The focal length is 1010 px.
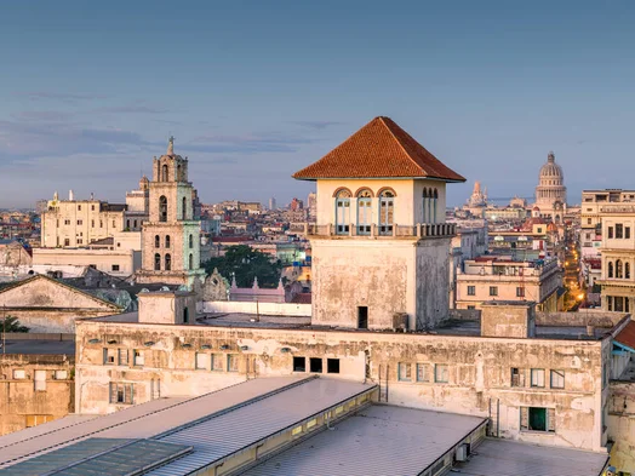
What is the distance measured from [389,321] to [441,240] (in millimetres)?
5584

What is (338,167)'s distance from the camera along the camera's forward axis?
153 feet

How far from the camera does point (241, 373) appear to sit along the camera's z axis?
43183 millimetres

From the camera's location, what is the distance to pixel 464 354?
4032 centimetres

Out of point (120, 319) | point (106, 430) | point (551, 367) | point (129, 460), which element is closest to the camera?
point (129, 460)

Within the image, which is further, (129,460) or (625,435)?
(625,435)

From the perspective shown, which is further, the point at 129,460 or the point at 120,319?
the point at 120,319

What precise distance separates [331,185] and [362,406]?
11391 millimetres

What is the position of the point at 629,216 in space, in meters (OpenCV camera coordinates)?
(20.64, -1.44, 66.82)

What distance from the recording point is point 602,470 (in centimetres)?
3613

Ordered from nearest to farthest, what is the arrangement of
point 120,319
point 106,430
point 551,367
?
point 106,430
point 551,367
point 120,319

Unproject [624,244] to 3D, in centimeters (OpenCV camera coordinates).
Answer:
(2049, 40, 6738)

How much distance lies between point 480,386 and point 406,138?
14.5 meters

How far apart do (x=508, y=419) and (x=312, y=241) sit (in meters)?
12.4

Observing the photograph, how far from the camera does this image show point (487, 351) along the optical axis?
40.1 m

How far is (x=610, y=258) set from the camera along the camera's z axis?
67992mm

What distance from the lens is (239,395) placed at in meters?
37.6

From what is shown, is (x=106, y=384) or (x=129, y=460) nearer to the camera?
(x=129, y=460)

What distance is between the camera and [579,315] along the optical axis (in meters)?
49.7

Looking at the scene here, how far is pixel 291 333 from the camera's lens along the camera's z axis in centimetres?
4227

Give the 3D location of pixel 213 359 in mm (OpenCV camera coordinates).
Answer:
(-4484, 5245, 43512)

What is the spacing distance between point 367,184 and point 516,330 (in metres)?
9.95

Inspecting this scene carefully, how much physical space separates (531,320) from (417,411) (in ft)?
20.0
